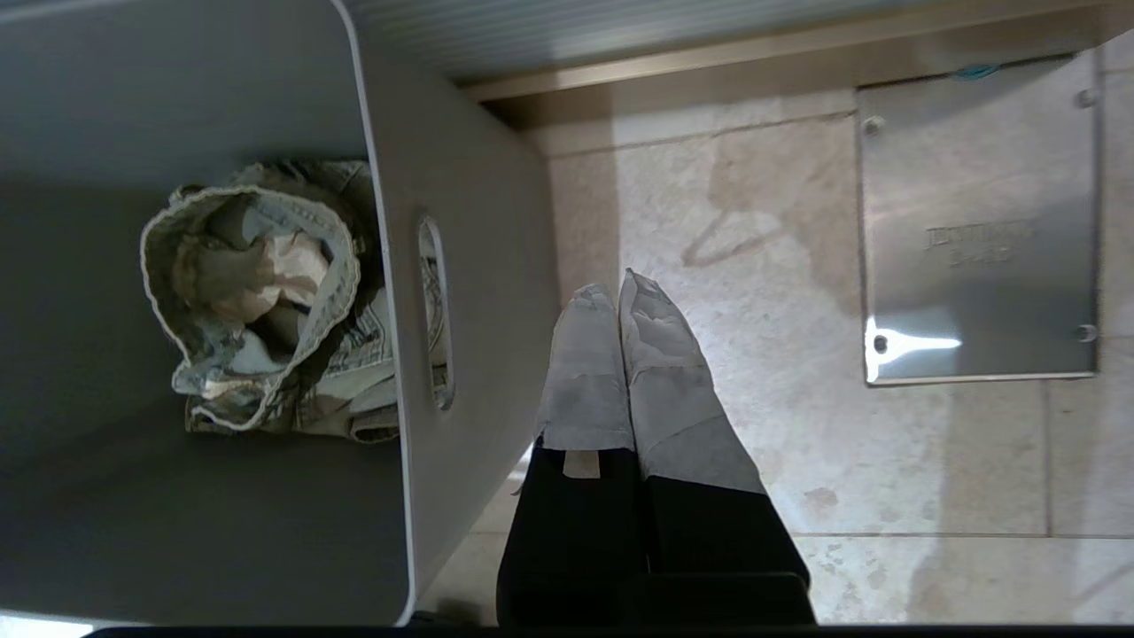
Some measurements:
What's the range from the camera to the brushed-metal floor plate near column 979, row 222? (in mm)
approximately 421 mm
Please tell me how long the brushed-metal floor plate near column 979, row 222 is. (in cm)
approximately 22.5 cm
